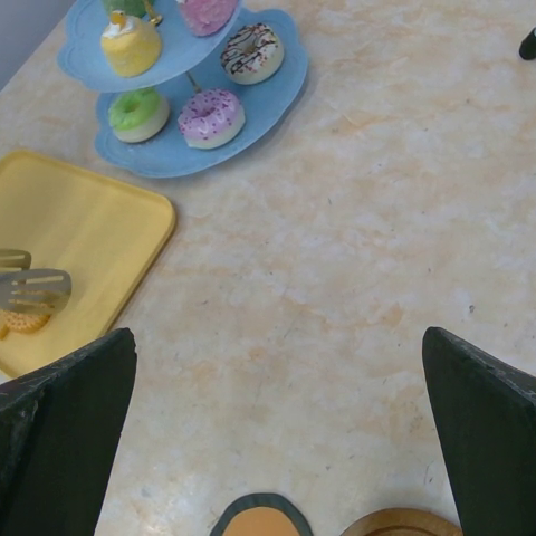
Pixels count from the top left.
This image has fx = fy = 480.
(1) If the purple donut slid a bit rightward in the camera's view, would the room between it and the gripper become smaller or larger?
Solution: Smaller
(2) Looking through the wrist camera, on which side of the gripper would you find the yellow pastry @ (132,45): left or right?
Solution: Left
